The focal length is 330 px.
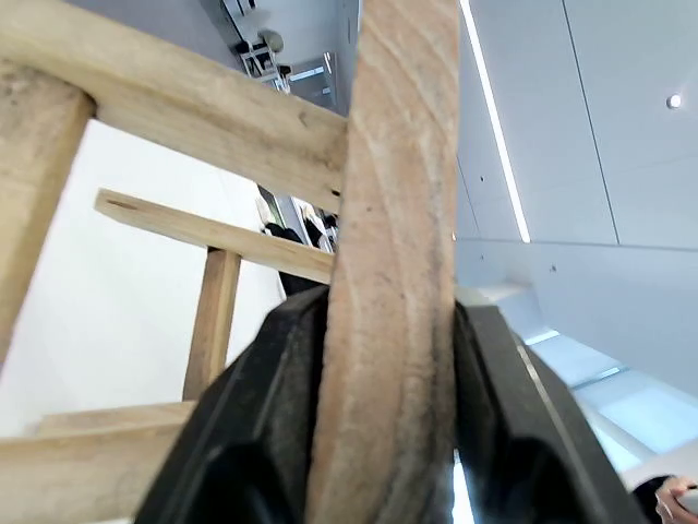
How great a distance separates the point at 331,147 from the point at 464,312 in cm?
5.4

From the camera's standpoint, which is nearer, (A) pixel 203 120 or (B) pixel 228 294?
(A) pixel 203 120

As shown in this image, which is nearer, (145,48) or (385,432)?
(385,432)

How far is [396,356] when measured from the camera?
0.068 meters

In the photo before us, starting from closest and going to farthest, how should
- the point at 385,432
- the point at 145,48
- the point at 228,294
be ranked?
the point at 385,432 < the point at 145,48 < the point at 228,294

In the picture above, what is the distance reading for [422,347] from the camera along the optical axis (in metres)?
0.069

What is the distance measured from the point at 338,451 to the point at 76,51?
11.8cm

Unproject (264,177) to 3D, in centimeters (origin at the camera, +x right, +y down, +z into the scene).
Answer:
(-3.3, -3.3, 10.5)

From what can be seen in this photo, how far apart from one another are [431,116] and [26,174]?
10.5 cm

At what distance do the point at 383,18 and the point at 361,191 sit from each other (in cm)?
5.1

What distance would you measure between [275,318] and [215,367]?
127 mm

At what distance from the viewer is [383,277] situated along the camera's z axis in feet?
0.235

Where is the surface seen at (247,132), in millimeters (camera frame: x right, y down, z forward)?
(-33, -39, 88)

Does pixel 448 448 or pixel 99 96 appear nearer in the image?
pixel 448 448

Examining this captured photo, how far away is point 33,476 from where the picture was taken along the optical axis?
84 millimetres

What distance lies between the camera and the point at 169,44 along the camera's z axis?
9.0 cm

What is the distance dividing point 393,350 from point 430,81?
0.070 m

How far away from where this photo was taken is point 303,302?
0.075m

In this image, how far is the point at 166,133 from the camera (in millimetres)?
100

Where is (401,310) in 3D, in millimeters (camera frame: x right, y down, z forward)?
(7, 7, 70)

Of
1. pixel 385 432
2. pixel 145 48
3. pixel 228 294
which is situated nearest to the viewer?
pixel 385 432

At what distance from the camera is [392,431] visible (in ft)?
0.210

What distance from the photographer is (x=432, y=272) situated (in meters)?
0.073
